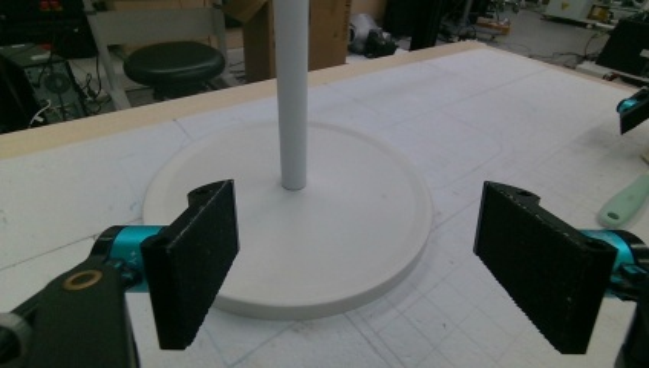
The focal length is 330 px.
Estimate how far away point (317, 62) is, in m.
1.865
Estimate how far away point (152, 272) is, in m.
0.067
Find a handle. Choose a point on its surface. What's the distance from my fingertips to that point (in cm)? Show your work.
Where the fingertips would meet: pixel (352, 206), depth: about 11.4 cm
Handle: pixel (619, 210), depth: about 27.1 cm
Ahead = object depth - fingertip depth = 27.1 - 11.4 = 15.7 cm
Right of the fingertips: about 23.3 cm
Down from the fingertips: about 1.4 cm
Total distance = sqrt(ahead^2 + right^2 + down^2) = sqrt(15.7^2 + 23.3^2 + 1.4^2) = 28.1 cm
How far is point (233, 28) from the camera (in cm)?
235.7
